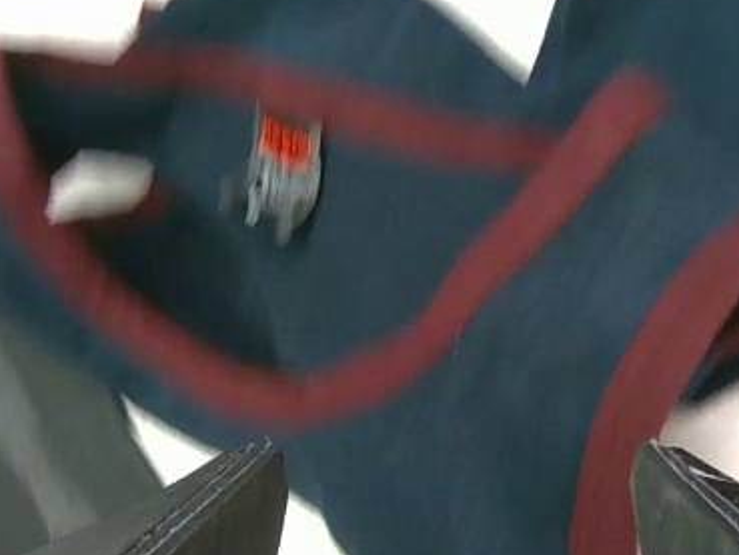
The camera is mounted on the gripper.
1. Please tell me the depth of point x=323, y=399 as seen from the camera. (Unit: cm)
About 25.5 cm
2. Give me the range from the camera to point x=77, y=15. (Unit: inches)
About 17.1 in
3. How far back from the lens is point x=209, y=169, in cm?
About 30.6 cm
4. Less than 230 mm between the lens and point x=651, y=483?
Yes
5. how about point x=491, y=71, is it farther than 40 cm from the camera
No
